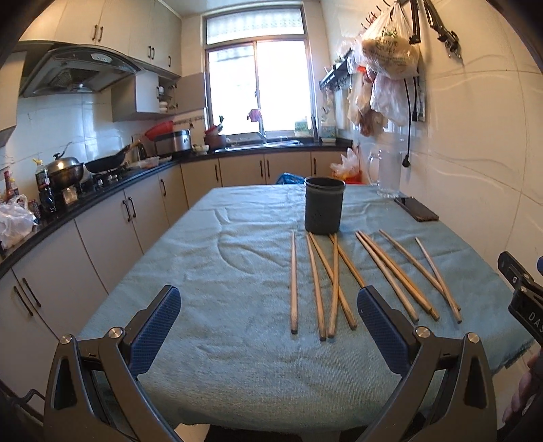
Q1. Is the dark grey utensil cup near [323, 210] nearer the camera than the teal cloth-covered table near [217, 272] is? (Y/N)
A1. N

Q2. How far away from the viewer does the point at [408, 300] sit (centimetres)? Leave out the unit.
A2. 22.5

Q3. Work out how far the teal cloth-covered table near [217, 272] is from the dark grey utensil cup near [323, 210]. In centimetres, please. Leave out the unit.
A3. 22.2

